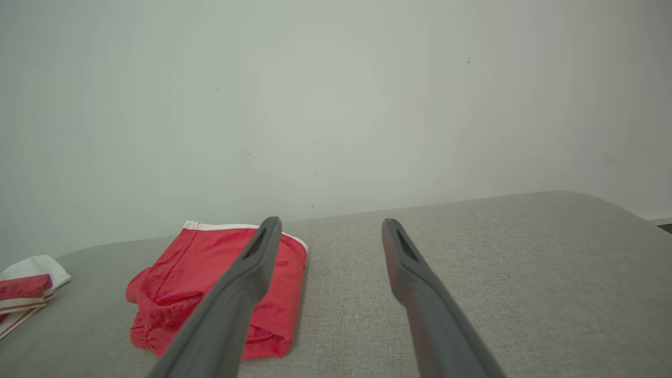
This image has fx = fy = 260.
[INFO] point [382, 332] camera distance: 22 cm
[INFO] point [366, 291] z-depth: 26 cm
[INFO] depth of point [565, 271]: 24 cm
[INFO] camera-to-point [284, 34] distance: 55 cm
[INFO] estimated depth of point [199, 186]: 71 cm
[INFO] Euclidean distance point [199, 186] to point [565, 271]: 77 cm
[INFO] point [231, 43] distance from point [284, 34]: 12 cm
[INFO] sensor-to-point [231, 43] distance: 56 cm
